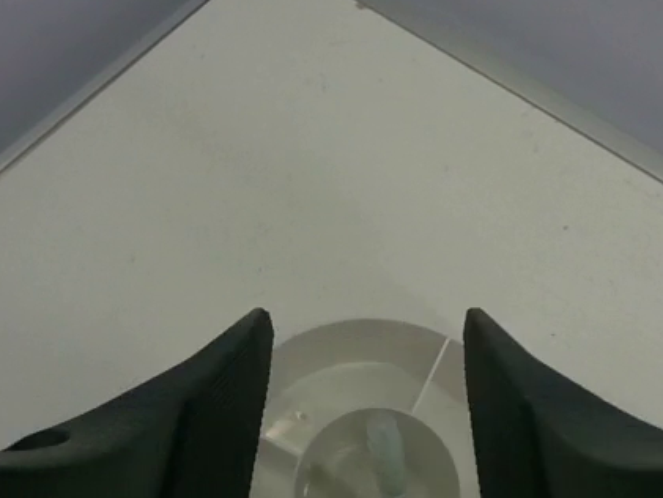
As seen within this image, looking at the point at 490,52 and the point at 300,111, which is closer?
the point at 300,111

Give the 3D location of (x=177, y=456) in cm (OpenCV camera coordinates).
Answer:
(-2.1, 2.8, 8.6)

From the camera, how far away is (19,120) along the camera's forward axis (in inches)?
17.91

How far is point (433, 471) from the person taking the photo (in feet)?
0.734

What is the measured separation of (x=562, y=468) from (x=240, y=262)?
329mm

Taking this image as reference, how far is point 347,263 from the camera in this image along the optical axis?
0.384 meters

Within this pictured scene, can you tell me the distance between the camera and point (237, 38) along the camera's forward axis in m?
0.463

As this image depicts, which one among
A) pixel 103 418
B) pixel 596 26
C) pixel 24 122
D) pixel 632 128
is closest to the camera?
pixel 103 418

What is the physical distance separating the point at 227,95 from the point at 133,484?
39.5cm

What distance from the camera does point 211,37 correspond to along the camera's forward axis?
46.3 cm

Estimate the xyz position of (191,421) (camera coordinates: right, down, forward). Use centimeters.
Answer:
(-2.0, 2.5, 9.1)

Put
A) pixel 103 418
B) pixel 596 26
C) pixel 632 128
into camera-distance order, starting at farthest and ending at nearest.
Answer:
pixel 632 128 > pixel 596 26 > pixel 103 418

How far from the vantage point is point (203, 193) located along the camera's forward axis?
1.333ft

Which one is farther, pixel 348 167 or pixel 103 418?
pixel 348 167

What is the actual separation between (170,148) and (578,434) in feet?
1.265

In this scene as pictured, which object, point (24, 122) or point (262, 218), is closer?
point (262, 218)

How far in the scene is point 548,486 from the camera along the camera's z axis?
0.072m

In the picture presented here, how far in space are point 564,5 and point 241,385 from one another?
374 millimetres

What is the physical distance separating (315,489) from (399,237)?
197 millimetres

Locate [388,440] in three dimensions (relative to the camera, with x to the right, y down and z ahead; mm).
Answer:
(22, 73, 233)

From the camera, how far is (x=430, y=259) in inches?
15.12

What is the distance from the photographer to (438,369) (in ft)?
0.849

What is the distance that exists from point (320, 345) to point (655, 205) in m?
0.272
